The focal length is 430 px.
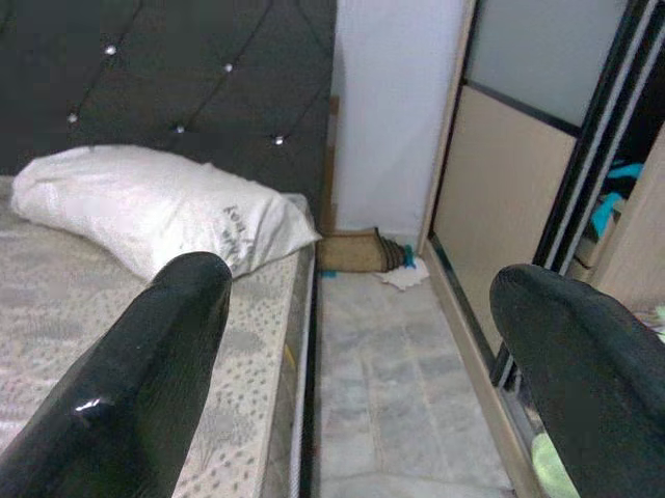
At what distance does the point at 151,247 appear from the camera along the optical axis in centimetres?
74.5

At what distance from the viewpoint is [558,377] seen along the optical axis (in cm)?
7.9

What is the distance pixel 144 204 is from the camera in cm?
79.9

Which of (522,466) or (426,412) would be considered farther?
(426,412)

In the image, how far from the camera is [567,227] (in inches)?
33.13

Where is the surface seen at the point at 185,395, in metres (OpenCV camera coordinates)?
(-0.026, 0.026, 0.075)

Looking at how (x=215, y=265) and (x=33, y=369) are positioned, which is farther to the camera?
(x=33, y=369)

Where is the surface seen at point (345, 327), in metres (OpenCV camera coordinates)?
(0.032, 0.248, 1.339)

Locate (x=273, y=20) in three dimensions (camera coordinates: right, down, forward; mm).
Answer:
(-153, -572, 1052)

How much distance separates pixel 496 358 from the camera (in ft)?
3.50

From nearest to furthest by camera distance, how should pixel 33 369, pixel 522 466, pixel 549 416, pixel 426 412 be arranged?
pixel 549 416, pixel 33 369, pixel 522 466, pixel 426 412

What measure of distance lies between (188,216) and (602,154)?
2.520 ft

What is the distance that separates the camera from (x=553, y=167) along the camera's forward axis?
89.1cm

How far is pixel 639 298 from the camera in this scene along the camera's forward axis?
0.91 m

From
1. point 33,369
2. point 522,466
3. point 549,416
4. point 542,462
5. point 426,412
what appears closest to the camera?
point 549,416

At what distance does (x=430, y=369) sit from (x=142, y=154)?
94.4 centimetres

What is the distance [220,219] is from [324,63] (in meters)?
0.55

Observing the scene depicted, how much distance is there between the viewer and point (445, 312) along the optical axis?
4.702 ft

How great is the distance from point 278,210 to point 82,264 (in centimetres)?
40.5

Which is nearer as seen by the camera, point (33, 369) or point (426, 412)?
point (33, 369)

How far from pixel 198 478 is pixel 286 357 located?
22.9 cm

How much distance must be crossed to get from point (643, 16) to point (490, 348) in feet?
2.54

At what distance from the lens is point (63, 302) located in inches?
28.54
